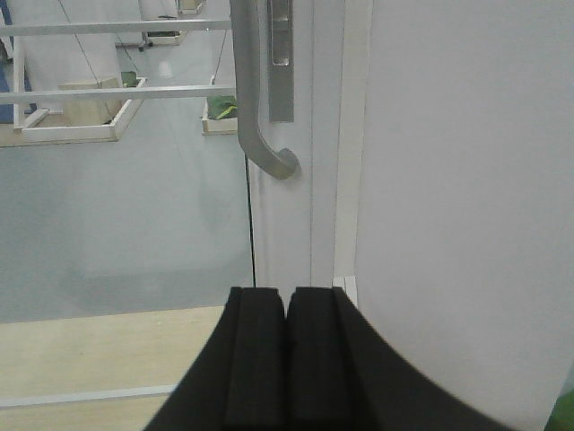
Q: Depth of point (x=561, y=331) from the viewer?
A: Around 0.712 meters.
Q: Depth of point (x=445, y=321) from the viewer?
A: Around 0.700 meters.
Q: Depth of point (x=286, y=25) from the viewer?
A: Around 0.460 meters.
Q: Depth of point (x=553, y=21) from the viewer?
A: Around 0.477 meters.
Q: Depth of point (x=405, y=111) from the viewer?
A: Around 0.508 meters.
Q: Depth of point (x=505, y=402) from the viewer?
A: Around 0.796 meters.
